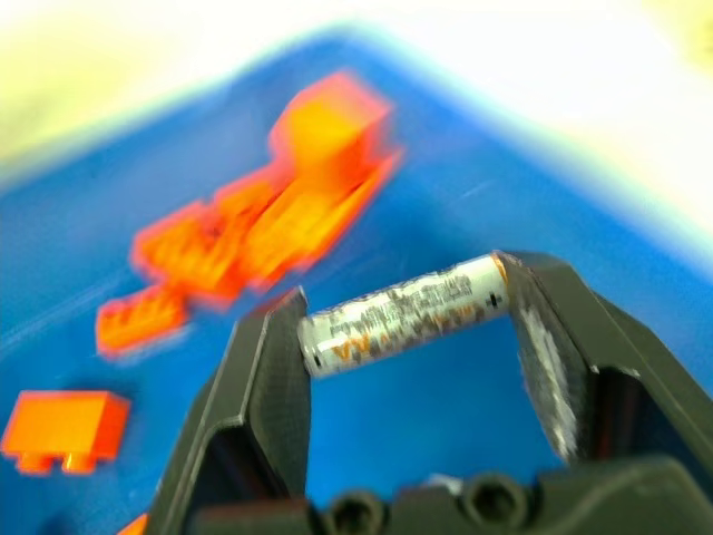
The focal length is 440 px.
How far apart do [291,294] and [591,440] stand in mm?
65

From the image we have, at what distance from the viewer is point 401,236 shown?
167 mm

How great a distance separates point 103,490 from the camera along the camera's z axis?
5.37 inches

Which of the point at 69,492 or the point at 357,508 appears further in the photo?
the point at 69,492

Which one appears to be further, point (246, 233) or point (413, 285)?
point (246, 233)

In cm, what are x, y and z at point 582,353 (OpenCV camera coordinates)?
(3.3, 1.2, 6.3)

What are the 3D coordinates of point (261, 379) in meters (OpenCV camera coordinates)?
(-0.014, 0.018, 0.069)

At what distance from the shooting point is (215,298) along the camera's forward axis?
16.2 cm

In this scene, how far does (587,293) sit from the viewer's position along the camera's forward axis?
72 millimetres

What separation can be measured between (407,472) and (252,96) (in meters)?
0.19

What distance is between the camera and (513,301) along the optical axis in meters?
0.09

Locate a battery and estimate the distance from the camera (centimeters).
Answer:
[404,314], 9.2 centimeters

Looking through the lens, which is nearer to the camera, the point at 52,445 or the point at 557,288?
the point at 557,288

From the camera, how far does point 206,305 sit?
16.5cm

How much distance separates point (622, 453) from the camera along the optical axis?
0.207ft

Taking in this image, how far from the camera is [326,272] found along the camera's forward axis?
0.16 metres

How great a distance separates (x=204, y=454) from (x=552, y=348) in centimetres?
5.5

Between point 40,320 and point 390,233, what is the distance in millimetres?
141
